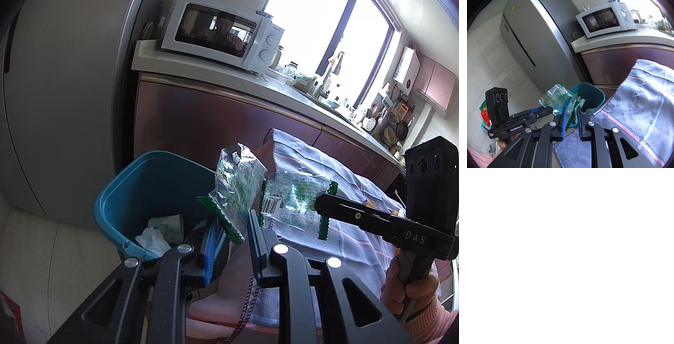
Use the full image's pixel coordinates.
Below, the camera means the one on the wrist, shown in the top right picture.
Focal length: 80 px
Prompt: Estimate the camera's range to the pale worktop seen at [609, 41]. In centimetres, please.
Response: 35.7 centimetres.

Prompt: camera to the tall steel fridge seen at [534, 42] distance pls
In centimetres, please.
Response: 53.4 centimetres.

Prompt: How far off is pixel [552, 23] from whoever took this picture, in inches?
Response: 15.3 inches.

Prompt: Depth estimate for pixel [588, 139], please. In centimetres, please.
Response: 6.6 centimetres.

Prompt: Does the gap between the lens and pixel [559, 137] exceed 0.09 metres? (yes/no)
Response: No.

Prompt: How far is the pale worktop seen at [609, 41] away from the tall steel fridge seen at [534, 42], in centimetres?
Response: 57.1 centimetres.

